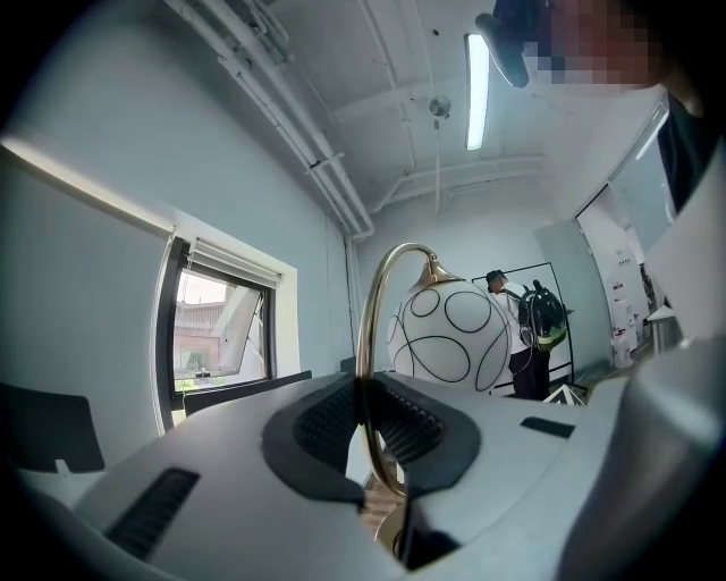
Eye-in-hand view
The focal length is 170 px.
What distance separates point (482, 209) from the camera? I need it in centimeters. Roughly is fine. 223 cm
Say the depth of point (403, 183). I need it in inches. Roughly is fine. 94 in
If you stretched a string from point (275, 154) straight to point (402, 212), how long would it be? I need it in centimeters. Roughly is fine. 201 cm
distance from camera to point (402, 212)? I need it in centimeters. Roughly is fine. 262 cm
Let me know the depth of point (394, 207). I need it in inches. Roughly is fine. 106 in
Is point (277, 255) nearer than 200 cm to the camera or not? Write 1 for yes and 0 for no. 1
